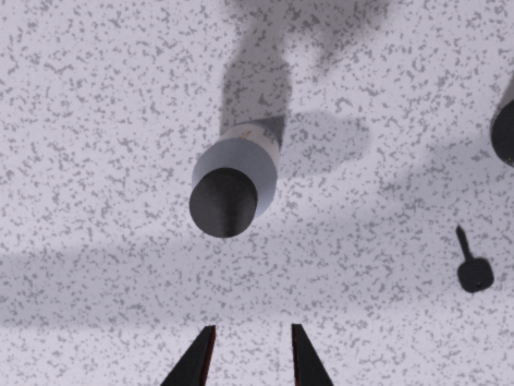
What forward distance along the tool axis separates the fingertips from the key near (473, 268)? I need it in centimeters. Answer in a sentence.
Projected onto the approach axis, the distance from the fingertips to the key near (473, 268) comes to 14.9 centimeters.

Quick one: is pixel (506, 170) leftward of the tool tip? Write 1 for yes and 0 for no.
0

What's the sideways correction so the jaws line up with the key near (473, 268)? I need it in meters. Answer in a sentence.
The side offset from the fingertips to the key near (473, 268) works out to 0.160 meters to the right.

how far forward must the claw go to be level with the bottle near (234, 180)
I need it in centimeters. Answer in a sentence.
Ignoring sideways offset, the bottle near (234, 180) is ahead of the fingertips along the approach axis by 3.4 centimeters.

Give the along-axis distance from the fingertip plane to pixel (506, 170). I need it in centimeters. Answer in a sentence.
In the pointing direction, the distance still to close between the jaws and pixel (506, 170) is 15.0 centimeters.

